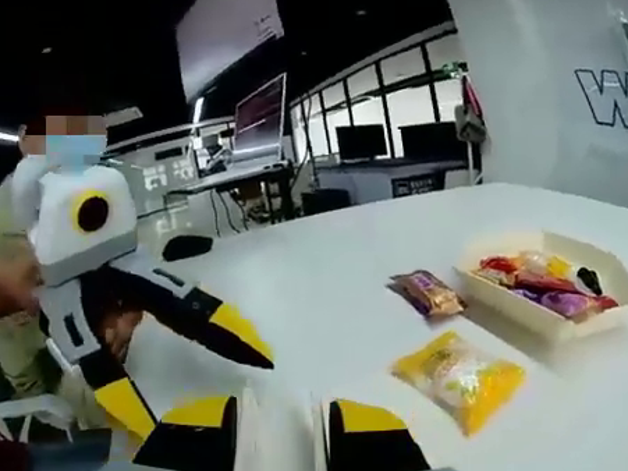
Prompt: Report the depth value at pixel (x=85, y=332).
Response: approximately 4.7 inches

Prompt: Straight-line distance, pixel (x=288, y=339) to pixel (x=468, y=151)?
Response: approximately 103.7 inches

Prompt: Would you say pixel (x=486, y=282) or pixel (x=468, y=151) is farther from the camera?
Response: pixel (x=468, y=151)

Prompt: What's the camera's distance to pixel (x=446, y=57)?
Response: approximately 108.0 inches

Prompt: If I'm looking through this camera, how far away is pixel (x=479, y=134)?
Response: approximately 84.0 inches

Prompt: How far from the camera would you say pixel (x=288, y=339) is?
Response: approximately 8.9 inches

